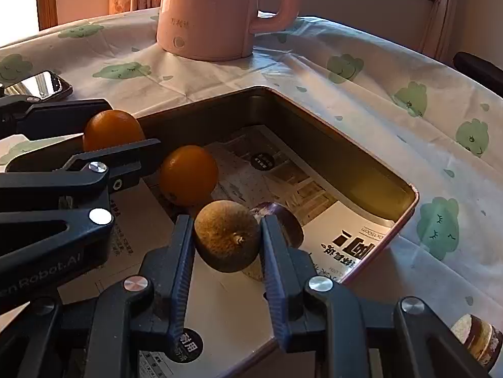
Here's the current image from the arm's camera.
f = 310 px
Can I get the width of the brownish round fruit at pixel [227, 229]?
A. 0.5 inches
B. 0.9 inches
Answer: B.
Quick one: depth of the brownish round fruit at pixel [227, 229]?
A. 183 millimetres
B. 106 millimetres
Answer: B.
